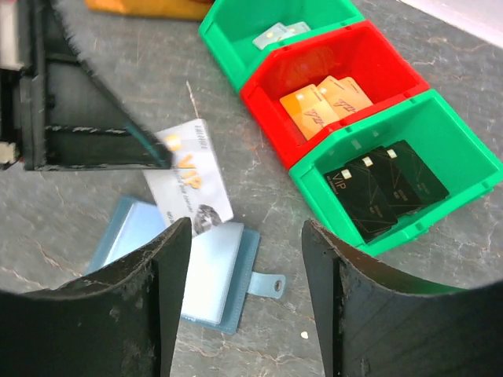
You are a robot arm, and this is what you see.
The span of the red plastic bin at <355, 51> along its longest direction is 7 inches.
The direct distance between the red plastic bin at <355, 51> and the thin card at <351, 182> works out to 7 inches.
